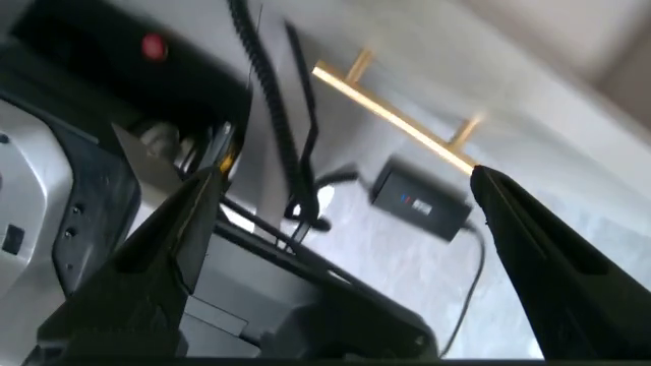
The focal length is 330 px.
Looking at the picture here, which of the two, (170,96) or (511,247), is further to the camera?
(170,96)

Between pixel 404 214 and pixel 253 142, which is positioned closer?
pixel 253 142

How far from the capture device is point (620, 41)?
0.302 m

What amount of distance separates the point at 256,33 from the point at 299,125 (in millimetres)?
126

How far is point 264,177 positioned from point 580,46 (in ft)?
1.260

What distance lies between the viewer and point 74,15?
0.409 meters

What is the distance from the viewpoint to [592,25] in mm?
300

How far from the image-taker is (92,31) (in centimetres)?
41.6

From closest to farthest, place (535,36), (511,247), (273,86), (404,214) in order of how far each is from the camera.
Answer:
(511,247) → (535,36) → (273,86) → (404,214)

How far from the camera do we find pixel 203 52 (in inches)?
16.54

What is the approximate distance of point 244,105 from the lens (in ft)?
1.457

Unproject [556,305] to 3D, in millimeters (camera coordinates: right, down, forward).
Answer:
(57, 30, 81)

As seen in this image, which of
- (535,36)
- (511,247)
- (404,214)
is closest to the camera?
(511,247)

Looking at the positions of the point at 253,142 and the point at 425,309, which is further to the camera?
the point at 425,309

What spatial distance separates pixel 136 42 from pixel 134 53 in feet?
0.048

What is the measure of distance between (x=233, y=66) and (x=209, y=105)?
2.61 inches

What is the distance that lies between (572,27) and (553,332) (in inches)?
13.00

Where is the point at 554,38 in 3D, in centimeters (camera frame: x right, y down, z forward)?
(21.5, -13.4, 30.8)

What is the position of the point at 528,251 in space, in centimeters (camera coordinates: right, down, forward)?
(5.6, 1.9, 9.1)

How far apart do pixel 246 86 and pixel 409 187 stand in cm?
42.6

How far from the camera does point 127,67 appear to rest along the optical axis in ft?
1.434

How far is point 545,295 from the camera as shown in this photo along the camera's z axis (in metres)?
0.085

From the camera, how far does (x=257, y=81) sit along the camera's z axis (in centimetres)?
41.9
